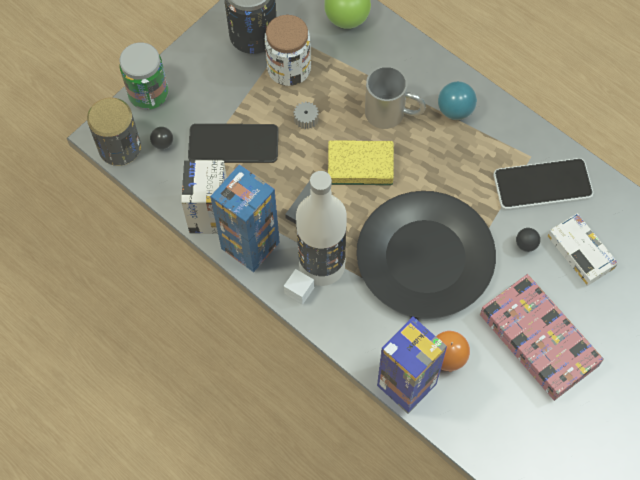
distance camera the spot at [320, 283]
A rough figure will do. Reply in plain English.
Answer: The distance between the lens and the spot at [320, 283] is 1.9 metres.
Depth reading at the ball at [528, 239]? A rough figure will do. Reply in plain English.
Answer: Seen from the camera, the ball at [528, 239] lies at a depth of 1.9 metres.
Verify: the plate at [426, 254] has smaller depth from the camera than the spot at [47, 148]. Write 1 for yes and 0 for no.
Answer: 1
